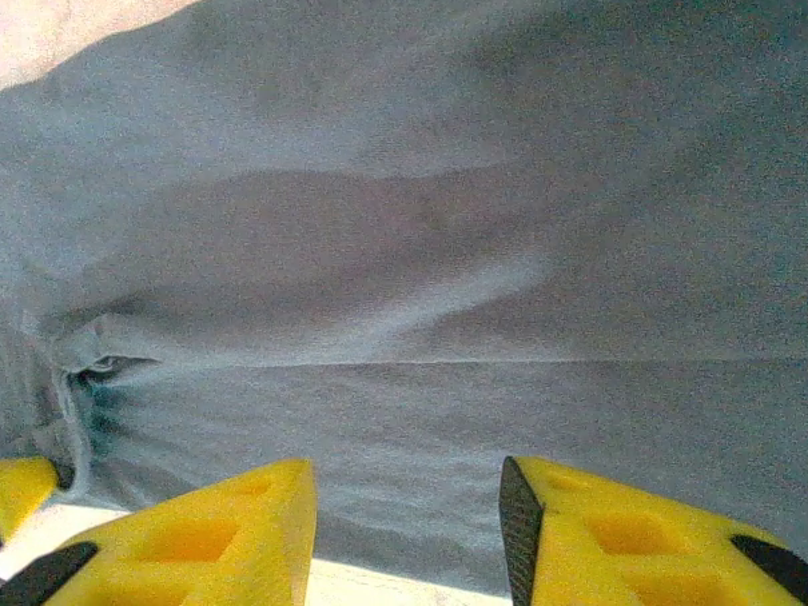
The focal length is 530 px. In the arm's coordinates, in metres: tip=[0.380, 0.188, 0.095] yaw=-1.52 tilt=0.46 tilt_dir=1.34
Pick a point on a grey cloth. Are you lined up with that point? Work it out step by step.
Grey cloth: at (404, 226)
Where the gripper would land: (519, 321)
Gap right in the picture ~ -0.039 m
Gap up in the picture ~ 0.026 m
Picture right, in the arm's axes = (cos(yaw), sin(yaw)) = (cos(-1.52), sin(-1.52)) = (0.051, -0.999)
Picture up, in the arm's axes = (-sin(yaw), cos(yaw)) = (0.999, 0.051)
Move = gap right * picture right + gap up * picture up = -0.039 * (0.051, -0.999) + 0.026 * (0.999, 0.051) = (0.024, 0.040) m
Target = tip + move = (0.380, 0.188) + (0.024, 0.040) = (0.404, 0.228) m
Length of the move = sqrt(0.024**2 + 0.040**2) = 0.047 m
Lined up (within 0.02 m)? 0.047 >= 0.02, so no
